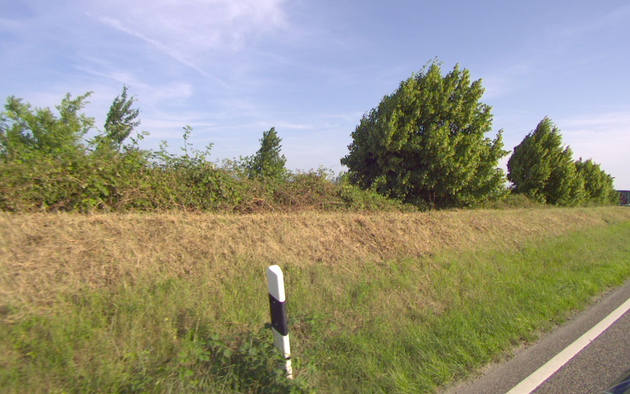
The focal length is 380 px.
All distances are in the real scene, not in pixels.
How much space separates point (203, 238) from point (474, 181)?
34.9 ft

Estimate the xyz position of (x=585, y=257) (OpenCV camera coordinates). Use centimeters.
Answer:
(649, 141, 936)

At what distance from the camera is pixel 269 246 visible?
182 inches

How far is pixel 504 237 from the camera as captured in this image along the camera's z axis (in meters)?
8.56

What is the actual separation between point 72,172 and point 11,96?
12.0m

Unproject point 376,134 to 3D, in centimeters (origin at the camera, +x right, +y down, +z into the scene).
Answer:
(208, -203, 1303)

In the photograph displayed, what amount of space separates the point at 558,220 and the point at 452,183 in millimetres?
3303

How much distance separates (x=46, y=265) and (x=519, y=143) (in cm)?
2871

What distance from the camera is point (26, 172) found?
5.30 m

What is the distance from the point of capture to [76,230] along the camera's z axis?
3.57 meters

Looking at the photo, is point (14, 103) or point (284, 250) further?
point (14, 103)

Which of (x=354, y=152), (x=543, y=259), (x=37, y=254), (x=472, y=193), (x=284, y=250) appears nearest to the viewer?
(x=37, y=254)

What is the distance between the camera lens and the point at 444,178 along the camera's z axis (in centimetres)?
1232

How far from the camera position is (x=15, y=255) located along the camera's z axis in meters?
3.06

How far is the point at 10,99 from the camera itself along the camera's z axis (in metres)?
14.2

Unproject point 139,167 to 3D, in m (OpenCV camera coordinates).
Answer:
(-2.88, -0.46, 6.25)

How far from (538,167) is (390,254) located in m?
22.0

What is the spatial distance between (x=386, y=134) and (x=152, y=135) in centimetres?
820

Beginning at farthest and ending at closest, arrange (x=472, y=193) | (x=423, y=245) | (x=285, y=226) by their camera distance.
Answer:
(x=472, y=193)
(x=423, y=245)
(x=285, y=226)

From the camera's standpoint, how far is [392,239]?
6.09m

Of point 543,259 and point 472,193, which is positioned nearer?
point 543,259

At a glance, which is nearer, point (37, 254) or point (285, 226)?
point (37, 254)

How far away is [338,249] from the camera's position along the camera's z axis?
17.0ft
